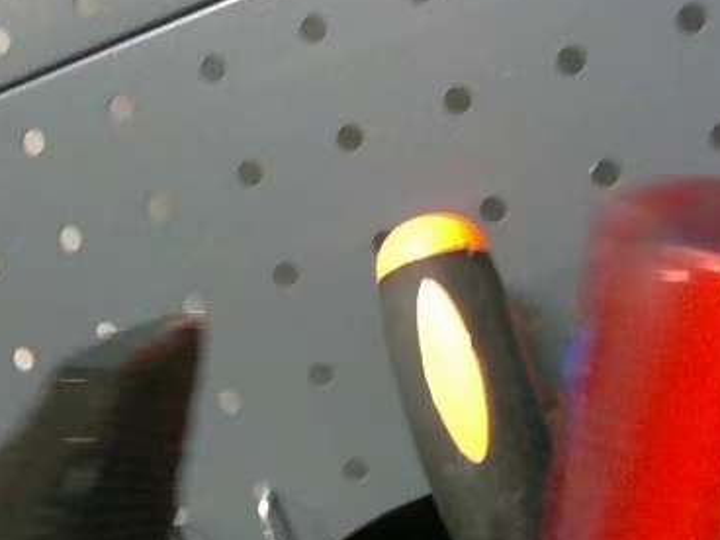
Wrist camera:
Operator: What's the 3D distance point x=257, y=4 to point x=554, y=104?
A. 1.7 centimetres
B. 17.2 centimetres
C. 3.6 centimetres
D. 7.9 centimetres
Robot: D
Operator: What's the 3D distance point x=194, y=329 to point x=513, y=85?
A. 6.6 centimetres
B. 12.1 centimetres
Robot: B
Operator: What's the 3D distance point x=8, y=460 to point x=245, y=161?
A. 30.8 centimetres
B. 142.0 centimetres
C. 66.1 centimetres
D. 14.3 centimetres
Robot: D
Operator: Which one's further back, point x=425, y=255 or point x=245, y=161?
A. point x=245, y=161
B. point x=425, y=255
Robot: A
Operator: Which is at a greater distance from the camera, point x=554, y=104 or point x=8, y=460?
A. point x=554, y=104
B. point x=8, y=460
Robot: A
